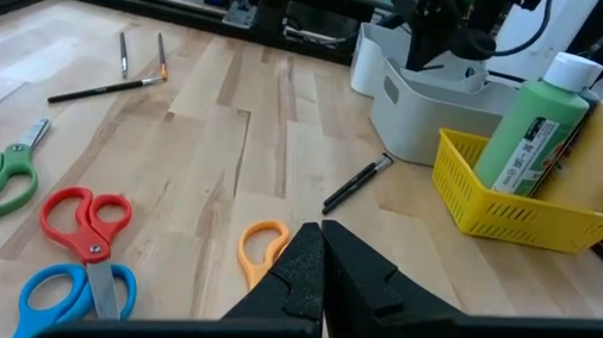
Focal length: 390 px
The scissors at x=259, y=249 is it farther from camera than point x=579, y=131? Return a boolean.
Answer:
False
Quick sanity check: point x=334, y=248 more than 10 centimetres out from the camera? Return a boolean.
Answer:
False
What distance separates point x=135, y=155 from the camera?
Answer:
About 33 centimetres
Which one is closer up, point x=6, y=49 or point x=294, y=192?
Answer:
Point x=294, y=192
how much further back is point x=1, y=14 compared to point x=398, y=218
Answer:
About 16 centimetres
distance point x=1, y=14 and point x=135, y=155
Answer:
About 39 centimetres
